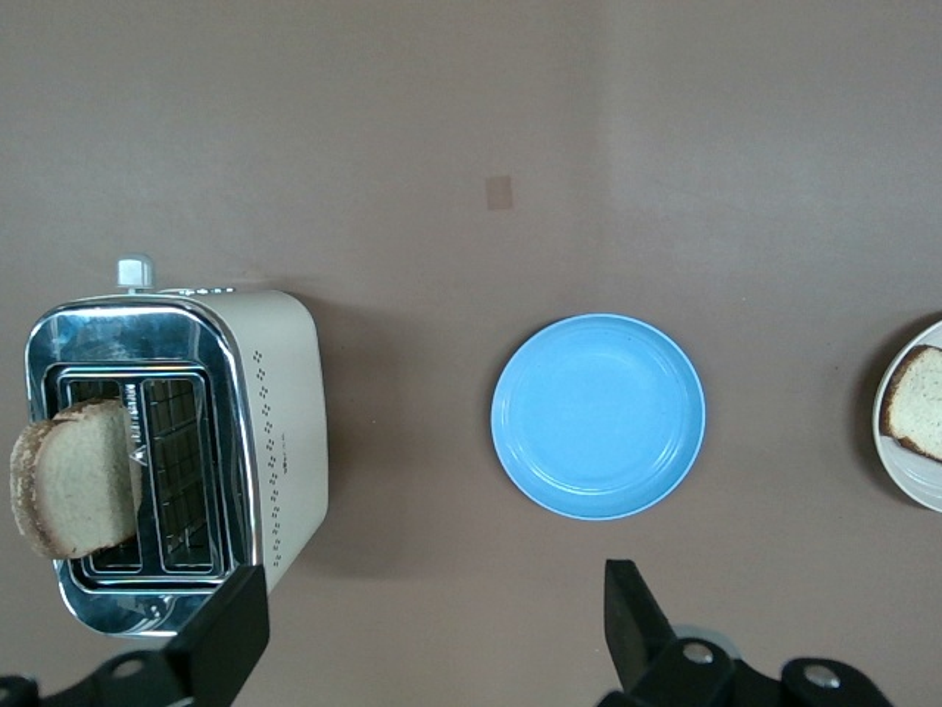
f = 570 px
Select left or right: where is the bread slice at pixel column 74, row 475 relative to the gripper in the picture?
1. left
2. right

1.

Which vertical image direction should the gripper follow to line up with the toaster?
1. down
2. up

2.

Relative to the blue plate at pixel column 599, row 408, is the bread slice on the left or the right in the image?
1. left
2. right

1.

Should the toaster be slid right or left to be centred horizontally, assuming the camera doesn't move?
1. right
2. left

1.

